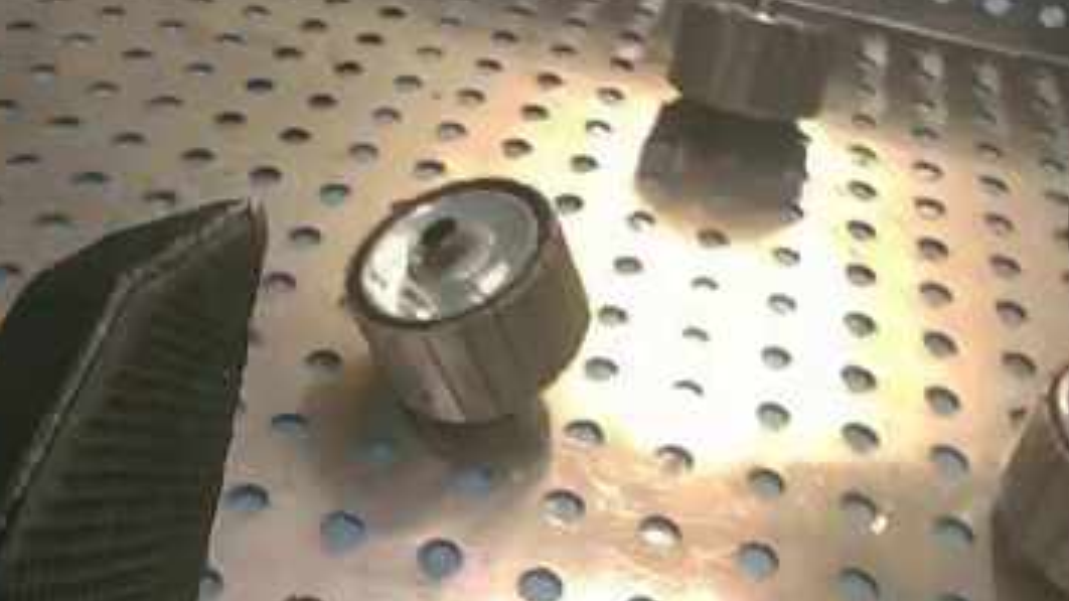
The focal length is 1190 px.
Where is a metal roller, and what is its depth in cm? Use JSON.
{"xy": [466, 291], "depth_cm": 18.1}
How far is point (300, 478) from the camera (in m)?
0.177
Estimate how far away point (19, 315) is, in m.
0.077
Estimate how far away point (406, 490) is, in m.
0.178
